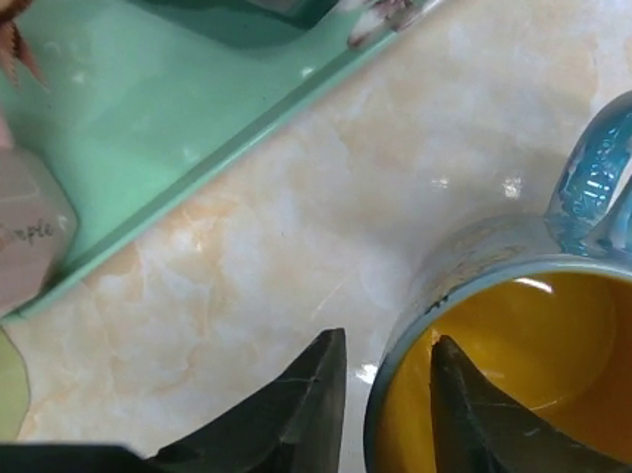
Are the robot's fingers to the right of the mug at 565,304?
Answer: No.
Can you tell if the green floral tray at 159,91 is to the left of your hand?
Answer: Yes.
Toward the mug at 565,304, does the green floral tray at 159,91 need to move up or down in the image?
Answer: Down.
